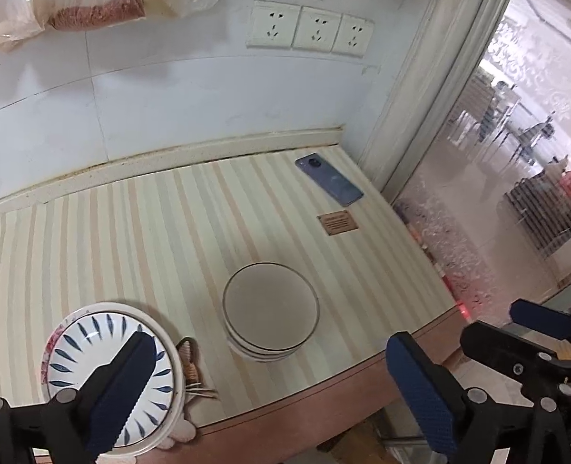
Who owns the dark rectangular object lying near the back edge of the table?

The photo doesn't show who owns it.

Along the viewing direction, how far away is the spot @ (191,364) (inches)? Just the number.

14.0

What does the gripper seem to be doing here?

Possibly reaching toward the dishes on the table

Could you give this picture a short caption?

Gripper above a striped table with dishes

